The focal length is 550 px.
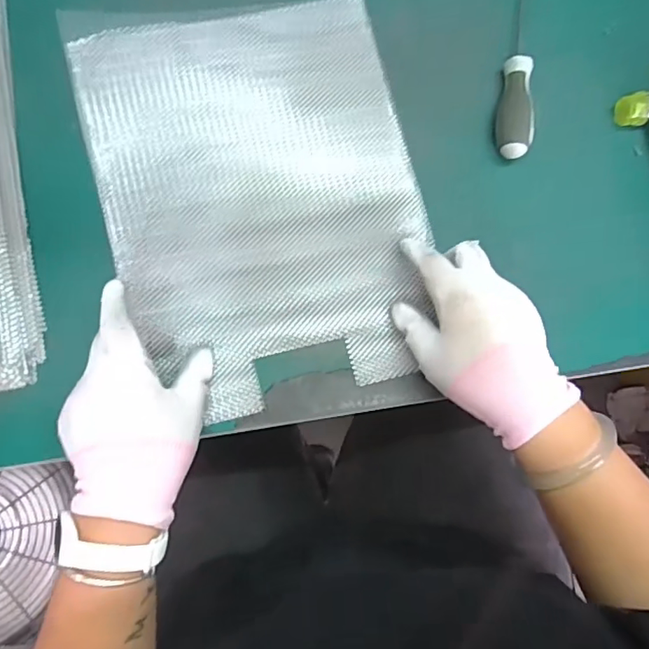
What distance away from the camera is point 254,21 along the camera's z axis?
48.1 centimetres

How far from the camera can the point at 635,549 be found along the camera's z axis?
35.1cm

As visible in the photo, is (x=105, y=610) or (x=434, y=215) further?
(x=434, y=215)

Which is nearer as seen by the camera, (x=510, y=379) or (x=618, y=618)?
(x=618, y=618)

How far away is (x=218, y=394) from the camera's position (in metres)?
0.416

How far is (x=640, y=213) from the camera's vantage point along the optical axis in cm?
47.9

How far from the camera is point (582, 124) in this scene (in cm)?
49.8

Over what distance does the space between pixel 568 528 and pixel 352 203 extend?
295 mm

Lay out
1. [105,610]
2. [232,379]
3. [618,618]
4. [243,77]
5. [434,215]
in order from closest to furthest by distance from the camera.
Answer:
[618,618] → [105,610] → [232,379] → [243,77] → [434,215]

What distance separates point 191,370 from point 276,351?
69 mm

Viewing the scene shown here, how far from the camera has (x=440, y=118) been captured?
1.812ft

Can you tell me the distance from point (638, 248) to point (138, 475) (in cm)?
44.9

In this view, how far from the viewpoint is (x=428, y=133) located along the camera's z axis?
0.553m

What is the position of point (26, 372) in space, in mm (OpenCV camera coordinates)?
(-220, 36, 406)

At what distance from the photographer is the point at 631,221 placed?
485mm

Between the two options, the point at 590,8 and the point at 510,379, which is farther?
the point at 590,8

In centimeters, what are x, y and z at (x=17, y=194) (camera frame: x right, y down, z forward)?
(-23.9, -10.0, 43.6)

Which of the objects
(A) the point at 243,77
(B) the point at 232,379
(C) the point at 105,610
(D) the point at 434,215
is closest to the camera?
(C) the point at 105,610

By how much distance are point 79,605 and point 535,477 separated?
1.024 feet

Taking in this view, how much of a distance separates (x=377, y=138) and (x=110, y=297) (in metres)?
0.247

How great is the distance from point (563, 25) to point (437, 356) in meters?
0.347

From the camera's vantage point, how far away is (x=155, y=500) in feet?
1.157

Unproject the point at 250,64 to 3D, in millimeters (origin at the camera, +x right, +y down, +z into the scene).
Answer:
(-62, -216, 470)
